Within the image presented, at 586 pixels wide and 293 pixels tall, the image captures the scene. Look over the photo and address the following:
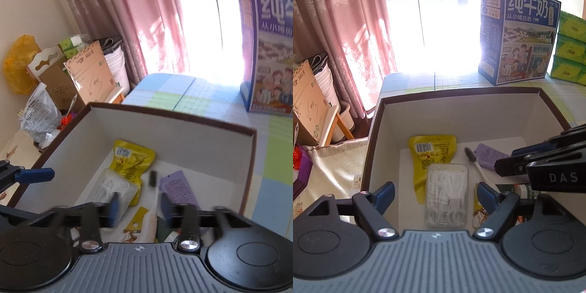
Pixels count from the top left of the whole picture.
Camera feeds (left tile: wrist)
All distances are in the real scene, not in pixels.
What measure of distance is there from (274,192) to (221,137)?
0.456 ft

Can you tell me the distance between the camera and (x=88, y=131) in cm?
26.5

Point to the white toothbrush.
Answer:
(154, 192)

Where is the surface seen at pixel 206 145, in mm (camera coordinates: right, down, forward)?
(78, -2, 212)

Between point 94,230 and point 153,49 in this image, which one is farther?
point 153,49

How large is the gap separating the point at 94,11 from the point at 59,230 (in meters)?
1.662

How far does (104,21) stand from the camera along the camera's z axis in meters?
1.142

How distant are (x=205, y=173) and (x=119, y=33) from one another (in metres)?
1.338

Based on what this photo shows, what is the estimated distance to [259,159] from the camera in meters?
0.246

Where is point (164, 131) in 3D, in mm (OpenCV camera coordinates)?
(25, -21, 232)

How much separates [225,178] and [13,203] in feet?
1.015

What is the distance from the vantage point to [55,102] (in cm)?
97.6

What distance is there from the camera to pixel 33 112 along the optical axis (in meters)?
0.792

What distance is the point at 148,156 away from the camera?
27.8 cm

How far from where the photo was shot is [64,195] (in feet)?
0.788

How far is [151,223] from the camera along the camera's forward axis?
22.1 centimetres

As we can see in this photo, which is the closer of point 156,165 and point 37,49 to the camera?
point 156,165

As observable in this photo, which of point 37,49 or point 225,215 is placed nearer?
point 225,215
